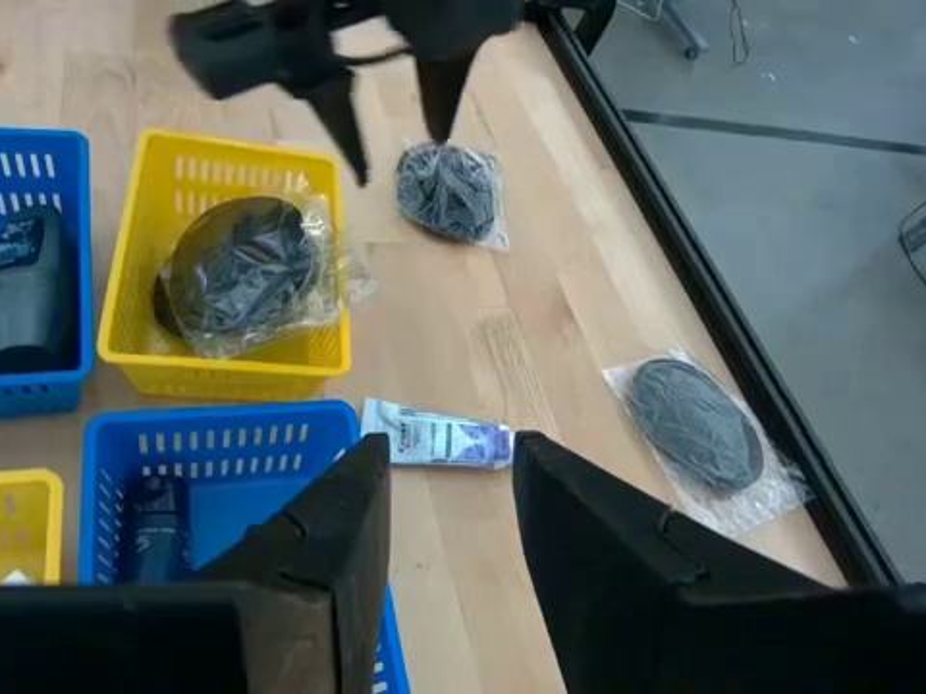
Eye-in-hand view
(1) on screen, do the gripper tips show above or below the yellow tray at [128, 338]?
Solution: In the photo, the gripper tips are below the yellow tray at [128, 338].
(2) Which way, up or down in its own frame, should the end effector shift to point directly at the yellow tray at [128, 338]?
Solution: It's down in the gripper's frame.
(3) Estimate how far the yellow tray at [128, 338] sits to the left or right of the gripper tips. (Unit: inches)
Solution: From here, 5.4 inches left.
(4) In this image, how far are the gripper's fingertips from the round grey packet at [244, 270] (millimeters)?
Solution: My estimate: 217 millimeters.
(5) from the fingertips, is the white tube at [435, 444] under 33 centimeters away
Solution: yes
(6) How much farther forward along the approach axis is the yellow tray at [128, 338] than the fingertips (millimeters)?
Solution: 189 millimeters.
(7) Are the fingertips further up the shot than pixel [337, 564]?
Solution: Yes.
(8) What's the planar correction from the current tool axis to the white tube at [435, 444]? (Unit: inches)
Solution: Shift 0.6 inches right and 4.3 inches down.
